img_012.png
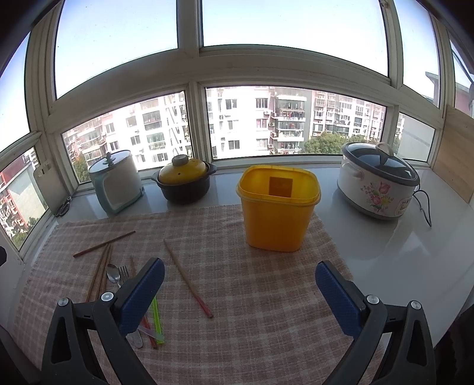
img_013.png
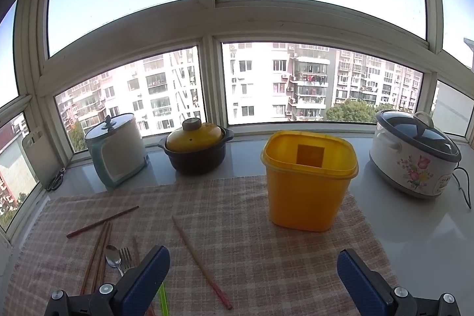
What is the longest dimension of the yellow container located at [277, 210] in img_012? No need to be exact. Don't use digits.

Seventeen centimetres

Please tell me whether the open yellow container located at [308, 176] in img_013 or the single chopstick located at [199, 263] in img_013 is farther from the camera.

The single chopstick

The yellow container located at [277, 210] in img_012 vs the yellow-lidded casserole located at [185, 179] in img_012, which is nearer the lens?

The yellow container

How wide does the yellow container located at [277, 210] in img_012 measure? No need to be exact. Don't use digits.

Twelve centimetres

